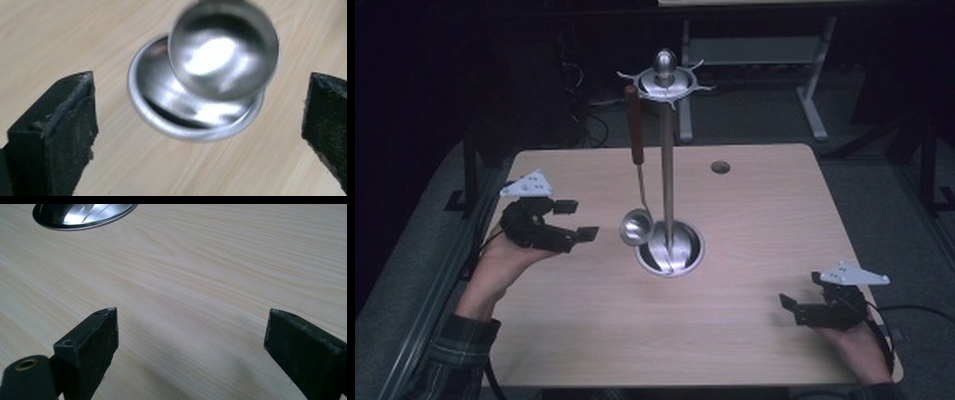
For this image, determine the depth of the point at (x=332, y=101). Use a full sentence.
The distance from the camera to the point at (x=332, y=101) is 3.4 inches.
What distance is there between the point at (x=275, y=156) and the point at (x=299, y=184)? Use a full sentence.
Between the point at (x=275, y=156) and the point at (x=299, y=184), the distance is 1.2 inches.
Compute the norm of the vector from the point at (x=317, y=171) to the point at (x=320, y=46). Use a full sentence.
A straight line from the point at (x=317, y=171) to the point at (x=320, y=46) would be 6.7 inches long.
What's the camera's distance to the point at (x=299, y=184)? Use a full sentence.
From the look of it, the point at (x=299, y=184) is 11.3 inches from the camera.
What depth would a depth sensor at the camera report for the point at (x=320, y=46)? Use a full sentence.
From where the picture was taken, the point at (x=320, y=46) is about 15.2 inches away.
